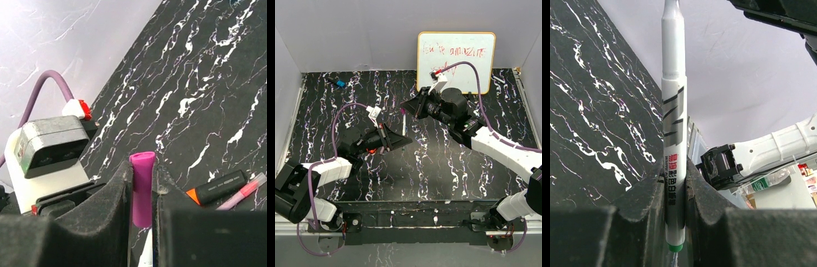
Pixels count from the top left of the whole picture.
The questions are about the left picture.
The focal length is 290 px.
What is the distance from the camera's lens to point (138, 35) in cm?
71.9

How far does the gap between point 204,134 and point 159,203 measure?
1.300 ft

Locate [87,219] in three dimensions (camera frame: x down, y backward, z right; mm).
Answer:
(23, -78, -12)

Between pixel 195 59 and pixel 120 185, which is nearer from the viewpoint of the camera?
pixel 120 185

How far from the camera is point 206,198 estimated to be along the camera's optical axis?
0.406 metres

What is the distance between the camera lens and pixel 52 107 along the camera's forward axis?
706 millimetres

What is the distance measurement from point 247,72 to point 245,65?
0.68 inches

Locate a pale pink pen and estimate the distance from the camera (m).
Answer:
(243,193), 0.378 m

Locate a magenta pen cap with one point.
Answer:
(143, 194)

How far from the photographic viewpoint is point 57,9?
632 mm

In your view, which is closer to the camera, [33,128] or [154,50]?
[33,128]

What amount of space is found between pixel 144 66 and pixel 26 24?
0.840 feet

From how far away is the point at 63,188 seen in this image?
0.233m

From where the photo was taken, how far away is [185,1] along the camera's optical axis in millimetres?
649

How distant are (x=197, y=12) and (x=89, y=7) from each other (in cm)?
24.3

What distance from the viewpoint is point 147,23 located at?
0.712 m

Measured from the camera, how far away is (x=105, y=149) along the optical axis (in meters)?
0.613

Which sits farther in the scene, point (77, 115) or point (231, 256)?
point (77, 115)

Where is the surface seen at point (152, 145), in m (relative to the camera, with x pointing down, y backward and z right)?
(0.021, -0.534, 0.036)
